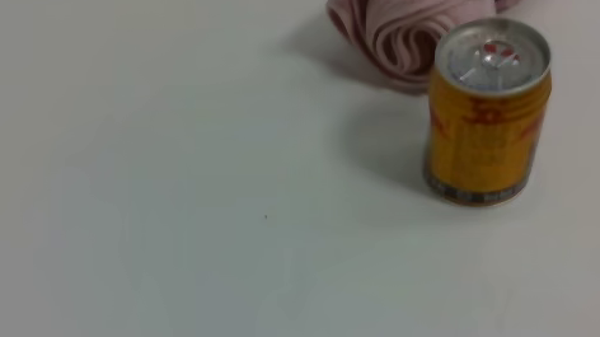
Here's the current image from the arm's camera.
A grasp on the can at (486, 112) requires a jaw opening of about 6.1 cm.
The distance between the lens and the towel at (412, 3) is 46.8 cm.
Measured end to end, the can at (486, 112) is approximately 10.5 cm.
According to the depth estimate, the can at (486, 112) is 39.7 cm from the camera.
